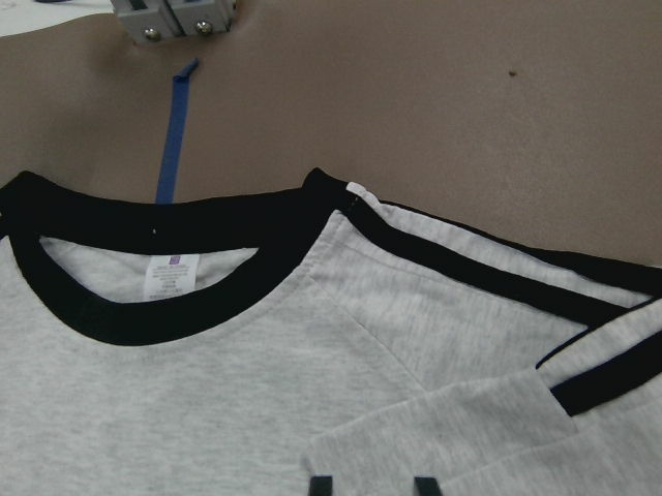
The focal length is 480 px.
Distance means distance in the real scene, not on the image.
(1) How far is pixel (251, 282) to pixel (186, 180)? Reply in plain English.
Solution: Somewhere around 0.07 meters.
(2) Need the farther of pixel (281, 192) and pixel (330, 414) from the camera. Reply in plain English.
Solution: I'd go with pixel (281, 192).
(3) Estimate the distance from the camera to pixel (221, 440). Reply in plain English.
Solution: It's 0.20 meters away.
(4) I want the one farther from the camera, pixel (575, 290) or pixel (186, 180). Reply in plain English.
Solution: Pixel (186, 180) lies farther out.
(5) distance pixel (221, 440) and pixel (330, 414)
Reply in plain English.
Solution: It comes to 0.05 meters.
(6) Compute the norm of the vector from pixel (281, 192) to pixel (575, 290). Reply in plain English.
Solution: It comes to 0.14 meters.
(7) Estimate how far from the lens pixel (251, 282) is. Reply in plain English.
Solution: 0.23 meters.
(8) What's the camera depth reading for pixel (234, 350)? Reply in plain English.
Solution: 0.21 meters, roughly.
